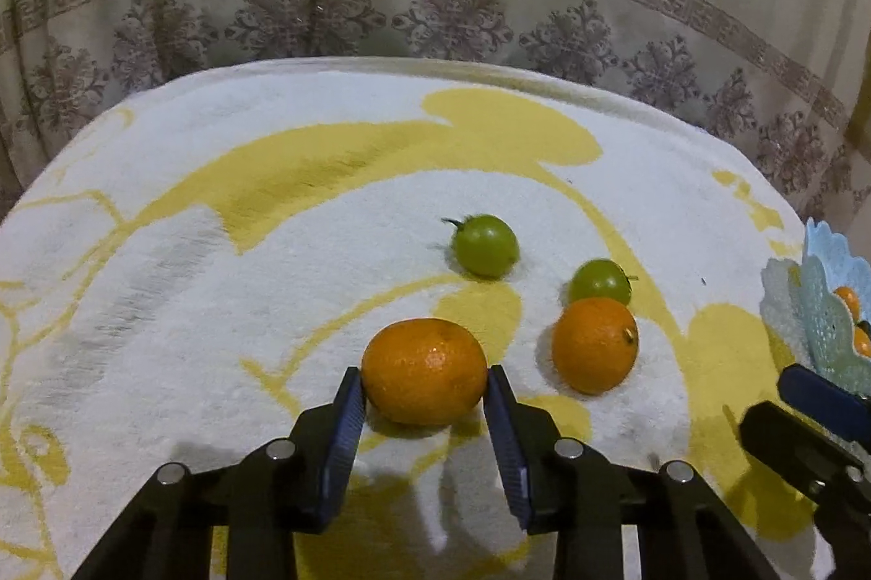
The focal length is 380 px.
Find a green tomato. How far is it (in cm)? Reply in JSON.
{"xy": [485, 243], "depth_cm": 16.8}
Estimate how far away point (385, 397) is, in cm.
10.6
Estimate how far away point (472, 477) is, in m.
0.120
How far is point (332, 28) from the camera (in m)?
0.348
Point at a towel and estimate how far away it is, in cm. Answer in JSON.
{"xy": [189, 282], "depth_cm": 14.8}
